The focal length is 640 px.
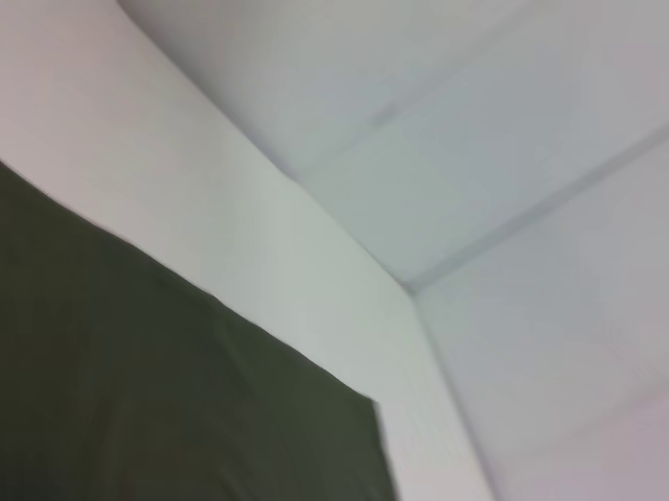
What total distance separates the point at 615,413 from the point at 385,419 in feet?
1.266

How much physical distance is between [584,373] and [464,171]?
0.359 meters

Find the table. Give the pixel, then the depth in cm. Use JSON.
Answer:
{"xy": [303, 277], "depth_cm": 77.8}

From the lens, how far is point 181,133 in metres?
0.709

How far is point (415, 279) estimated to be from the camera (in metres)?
1.166

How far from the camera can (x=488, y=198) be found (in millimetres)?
1074

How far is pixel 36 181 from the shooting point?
1.469 feet

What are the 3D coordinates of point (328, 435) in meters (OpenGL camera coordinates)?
(0.001, -0.171, -0.599)

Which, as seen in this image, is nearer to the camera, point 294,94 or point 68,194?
point 68,194

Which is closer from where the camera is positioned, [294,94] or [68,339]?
[68,339]

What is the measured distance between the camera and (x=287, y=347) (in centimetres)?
63.3

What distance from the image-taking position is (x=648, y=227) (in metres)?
1.026

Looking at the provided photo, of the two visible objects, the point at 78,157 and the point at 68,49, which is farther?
the point at 68,49

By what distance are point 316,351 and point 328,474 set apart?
155 millimetres

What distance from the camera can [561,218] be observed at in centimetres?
111.8

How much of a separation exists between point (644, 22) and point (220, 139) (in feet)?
2.056

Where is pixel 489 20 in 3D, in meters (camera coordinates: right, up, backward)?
(0.217, 0.314, -0.860)

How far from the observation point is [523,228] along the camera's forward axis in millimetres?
1142
